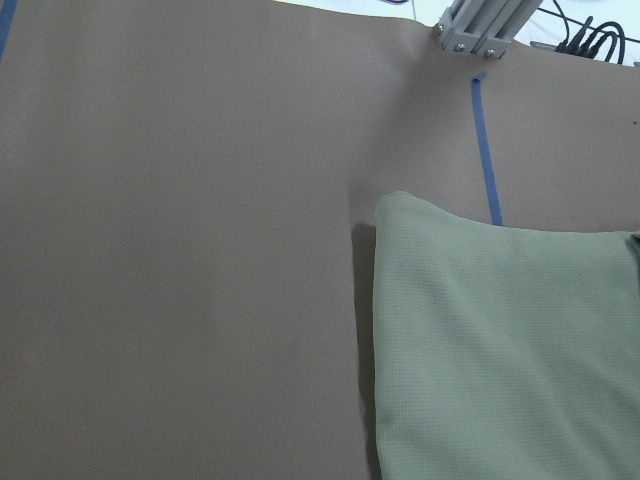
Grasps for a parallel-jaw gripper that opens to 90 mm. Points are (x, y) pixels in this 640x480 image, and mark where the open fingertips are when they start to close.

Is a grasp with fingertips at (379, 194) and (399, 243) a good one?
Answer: Yes

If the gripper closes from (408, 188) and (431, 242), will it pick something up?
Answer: Yes

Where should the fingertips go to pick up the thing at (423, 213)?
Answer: [[396, 180], [428, 250]]

